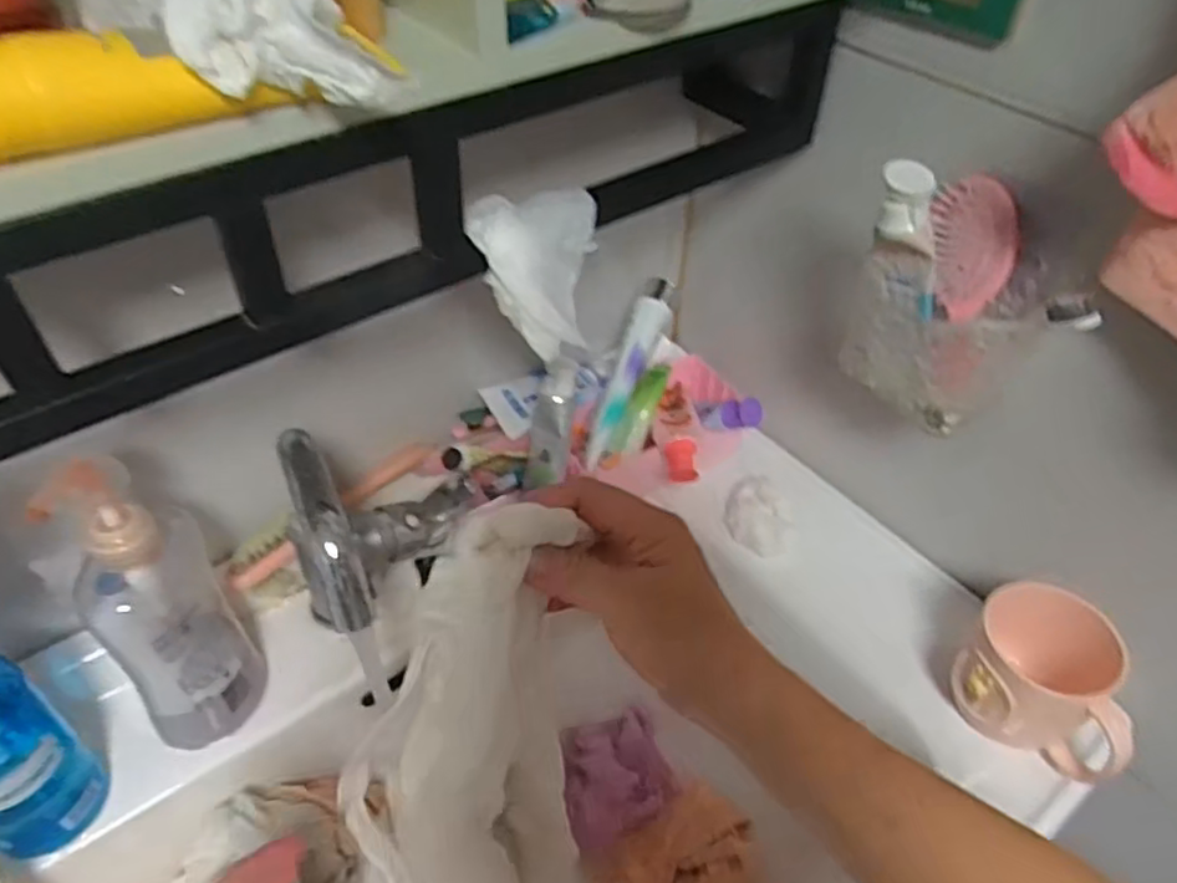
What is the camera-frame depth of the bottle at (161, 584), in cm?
49.6
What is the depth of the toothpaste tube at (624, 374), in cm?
67.8
